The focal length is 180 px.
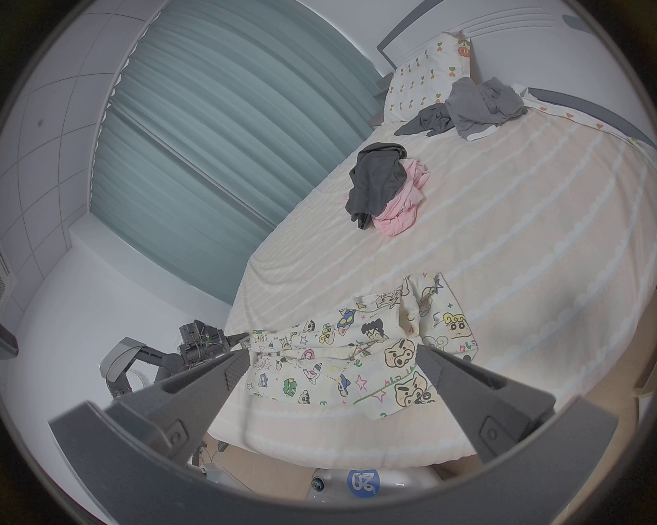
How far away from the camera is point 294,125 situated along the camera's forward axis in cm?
121.1

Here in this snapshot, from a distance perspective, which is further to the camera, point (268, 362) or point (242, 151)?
point (242, 151)

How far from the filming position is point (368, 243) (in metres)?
0.471

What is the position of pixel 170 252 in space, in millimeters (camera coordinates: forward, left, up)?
(1823, 2053, 129)

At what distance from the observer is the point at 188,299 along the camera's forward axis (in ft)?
6.816

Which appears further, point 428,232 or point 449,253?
point 428,232

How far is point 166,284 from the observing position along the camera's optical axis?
1.906 meters

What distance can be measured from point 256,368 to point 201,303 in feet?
7.807

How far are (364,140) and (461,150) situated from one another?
127.5 centimetres

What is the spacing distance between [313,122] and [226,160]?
83.2 centimetres

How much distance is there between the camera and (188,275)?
209.6 cm

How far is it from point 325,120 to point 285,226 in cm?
95.0

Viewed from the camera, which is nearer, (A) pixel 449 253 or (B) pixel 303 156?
(A) pixel 449 253

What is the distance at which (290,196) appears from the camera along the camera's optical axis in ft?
5.274

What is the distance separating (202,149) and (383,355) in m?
1.935

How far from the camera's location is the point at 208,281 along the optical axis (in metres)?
2.205

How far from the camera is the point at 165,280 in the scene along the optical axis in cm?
192.0

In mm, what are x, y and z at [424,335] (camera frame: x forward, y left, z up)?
(245, -151, -115)

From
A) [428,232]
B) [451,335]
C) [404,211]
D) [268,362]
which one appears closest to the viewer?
[451,335]

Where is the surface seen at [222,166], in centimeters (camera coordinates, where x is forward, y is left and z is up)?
(133.9, 96.4, 87.9)

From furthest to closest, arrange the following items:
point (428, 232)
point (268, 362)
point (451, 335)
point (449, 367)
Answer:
point (268, 362)
point (428, 232)
point (451, 335)
point (449, 367)

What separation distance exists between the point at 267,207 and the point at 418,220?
1.586 metres

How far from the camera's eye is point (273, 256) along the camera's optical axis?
1074 mm
